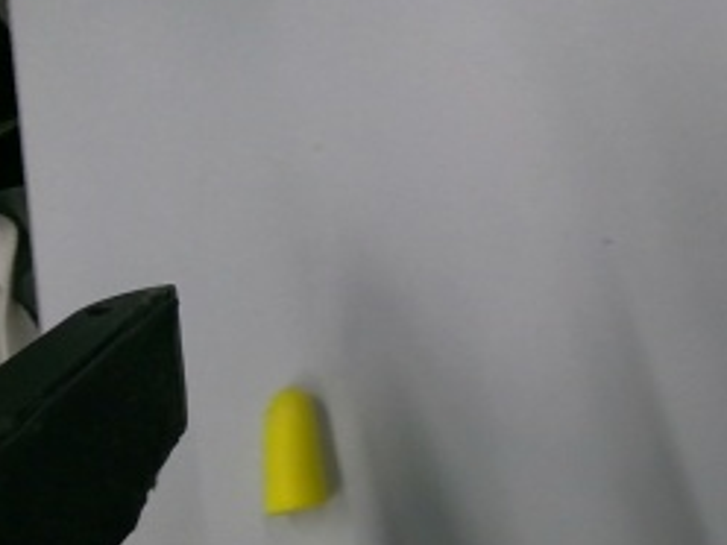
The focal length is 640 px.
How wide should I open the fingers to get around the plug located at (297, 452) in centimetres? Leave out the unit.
1.2

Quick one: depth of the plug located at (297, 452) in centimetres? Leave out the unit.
12.7

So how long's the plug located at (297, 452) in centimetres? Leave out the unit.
2.4

